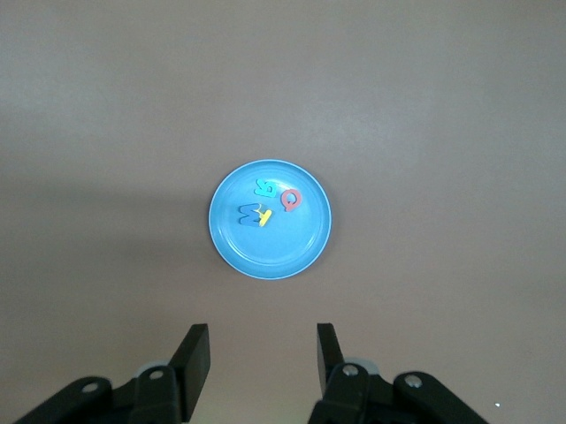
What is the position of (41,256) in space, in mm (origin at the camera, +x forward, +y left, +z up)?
(581, 418, -74)

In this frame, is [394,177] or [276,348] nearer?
[394,177]

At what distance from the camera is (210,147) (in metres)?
0.557

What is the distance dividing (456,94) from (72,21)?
24.19 inches

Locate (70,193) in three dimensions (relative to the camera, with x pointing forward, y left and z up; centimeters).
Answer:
(56.5, 35.7, 3.3)

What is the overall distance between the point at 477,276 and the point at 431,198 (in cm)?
16.5

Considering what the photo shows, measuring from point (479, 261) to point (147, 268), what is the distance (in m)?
0.577

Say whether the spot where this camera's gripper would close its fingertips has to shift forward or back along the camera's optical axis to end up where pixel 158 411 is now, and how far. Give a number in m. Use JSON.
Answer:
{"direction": "back", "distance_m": 0.075}

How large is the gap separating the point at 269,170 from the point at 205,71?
18.4 centimetres

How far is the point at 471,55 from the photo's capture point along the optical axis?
1.771 ft

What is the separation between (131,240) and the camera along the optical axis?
0.578 meters

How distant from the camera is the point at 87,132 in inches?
21.64

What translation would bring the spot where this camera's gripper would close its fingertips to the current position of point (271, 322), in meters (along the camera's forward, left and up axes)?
(0.441, 0.012, -0.134)

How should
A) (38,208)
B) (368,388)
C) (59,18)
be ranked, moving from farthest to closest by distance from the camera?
(38,208) → (59,18) → (368,388)

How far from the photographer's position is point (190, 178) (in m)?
0.564

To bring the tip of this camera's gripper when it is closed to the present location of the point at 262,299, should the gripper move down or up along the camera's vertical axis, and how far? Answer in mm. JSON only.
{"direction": "down", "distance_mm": 90}

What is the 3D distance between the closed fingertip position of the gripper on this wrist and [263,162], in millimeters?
405

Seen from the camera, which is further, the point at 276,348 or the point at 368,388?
the point at 276,348

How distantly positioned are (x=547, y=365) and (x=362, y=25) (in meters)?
0.688

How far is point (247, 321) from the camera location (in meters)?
0.604

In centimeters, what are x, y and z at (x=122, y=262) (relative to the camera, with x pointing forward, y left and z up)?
(58.4, 27.9, -8.5)

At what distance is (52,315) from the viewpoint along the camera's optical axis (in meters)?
0.597

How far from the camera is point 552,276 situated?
0.599 metres

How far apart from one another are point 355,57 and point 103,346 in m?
0.656

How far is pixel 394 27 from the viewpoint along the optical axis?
532 millimetres

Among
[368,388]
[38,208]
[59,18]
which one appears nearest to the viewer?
[368,388]
